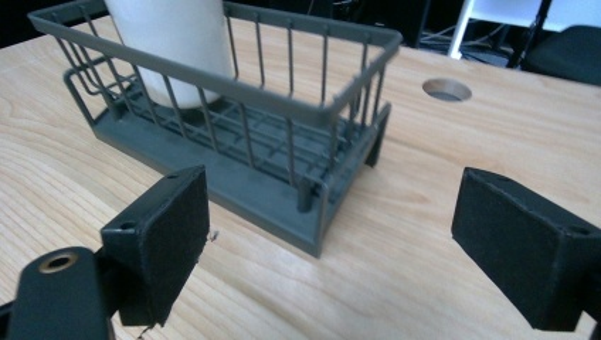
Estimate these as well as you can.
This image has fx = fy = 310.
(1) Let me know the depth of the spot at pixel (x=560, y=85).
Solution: 0.327 meters
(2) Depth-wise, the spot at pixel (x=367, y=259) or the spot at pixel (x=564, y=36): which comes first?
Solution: The spot at pixel (x=367, y=259)
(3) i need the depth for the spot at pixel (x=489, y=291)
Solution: 0.169 meters
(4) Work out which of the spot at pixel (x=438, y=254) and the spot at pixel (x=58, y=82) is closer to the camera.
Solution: The spot at pixel (x=438, y=254)
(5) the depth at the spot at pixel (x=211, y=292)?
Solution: 0.172 meters
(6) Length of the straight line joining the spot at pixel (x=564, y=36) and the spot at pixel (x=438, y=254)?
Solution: 0.995 meters
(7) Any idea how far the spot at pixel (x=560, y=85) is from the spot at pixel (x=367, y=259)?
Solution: 0.313 meters
